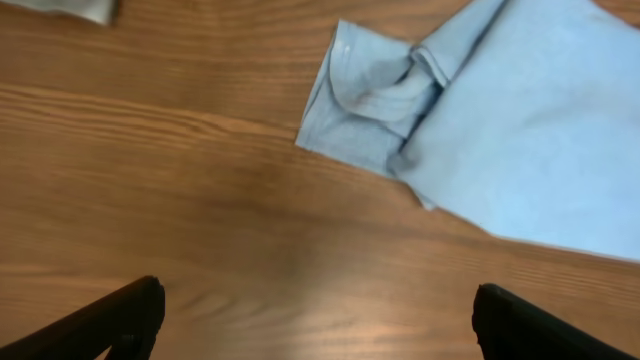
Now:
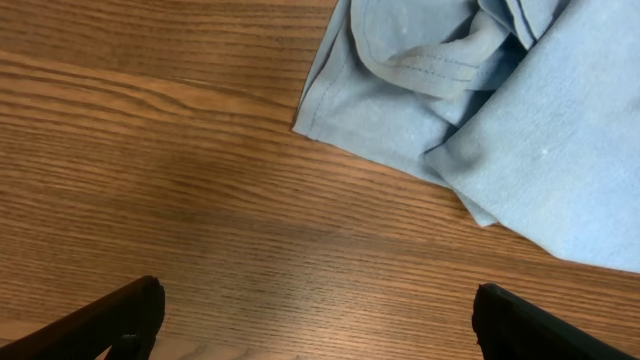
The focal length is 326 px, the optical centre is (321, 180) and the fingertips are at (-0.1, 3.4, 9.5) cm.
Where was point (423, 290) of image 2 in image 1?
[394, 260]
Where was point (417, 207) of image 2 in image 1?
[385, 197]
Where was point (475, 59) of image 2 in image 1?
[407, 96]
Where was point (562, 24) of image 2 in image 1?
[466, 71]
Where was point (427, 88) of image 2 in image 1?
[376, 115]
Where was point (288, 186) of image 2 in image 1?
[293, 183]
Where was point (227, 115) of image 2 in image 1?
[251, 135]
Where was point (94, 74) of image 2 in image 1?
[169, 111]
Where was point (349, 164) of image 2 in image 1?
[335, 167]
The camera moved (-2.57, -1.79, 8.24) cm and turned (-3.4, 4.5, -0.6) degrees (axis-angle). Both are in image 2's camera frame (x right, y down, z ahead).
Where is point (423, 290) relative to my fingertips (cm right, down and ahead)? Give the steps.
Same point in image 1: (394, 260)
Lens distortion: small
Without the rotation = (394, 260) rotated by (3.4, -4.5, 0.6) degrees = (366, 239)
Disparity in x = 366 − 423 = -57 px
Pixels from centre = 366 − 321 = 45 px
Depth = (focal length × move right − pixels from centre × move ahead) ÷ disparity = (326 × (-2.57) − 45 × 8.24) ÷ (-57) = (-837.82 − 370.8) ÷ (-57) = -1208.62 ÷ (-57) = 21.2 cm
Right of the camera = (x − centre x) × depth ÷ focal length = (423 − 321) × 21.2 ÷ 326 = 6.6 cm
Down from the camera = (y − centre y) × depth ÷ focal length = (290 − 180) × 21.2 ÷ 326 = 7.2 cm
From the fingertips = (right, down, depth) − fingertips = (6.6, 7.2, 21.2) − (-0.1, 3.4, 9.5) = (6.7, 3.8, 11.7) cm
Would closing now pinch that exact spot? no
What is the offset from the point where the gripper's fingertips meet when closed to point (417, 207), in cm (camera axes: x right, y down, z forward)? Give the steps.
Same point in image 1: (385, 197)
Lens distortion: small
Without the rotation = (385, 197) rotated by (3.4, -4.5, 0.6) degrees = (359, 178)
Disparity in x = 359 − 417 = -58 px
Pixels from centre = 359 − 321 = 38 px
Depth = (focal length × move right − pixels from centre × move ahead) ÷ disparity = (326 × (-2.57) − 38 × 8.24) ÷ (-58) = (-837.82 − 313.12) ÷ (-58) = -1150.94 ÷ (-58) = 19.8 cm
Right of the camera = (x − centre x) × depth ÷ focal length = (417 − 321) × 19.8 ÷ 326 = 5.8 cm
Down from the camera = (y − centre y) × depth ÷ focal length = (207 − 180) × 19.8 ÷ 326 = 1.6 cm
From the fingertips = (right, down, depth) − fingertips = (5.8, 1.6, 19.8) − (-0.1, 3.4, 9.5) = (5.9, -1.8, 10.3) cm
Would closing now pinch that exact spot? no
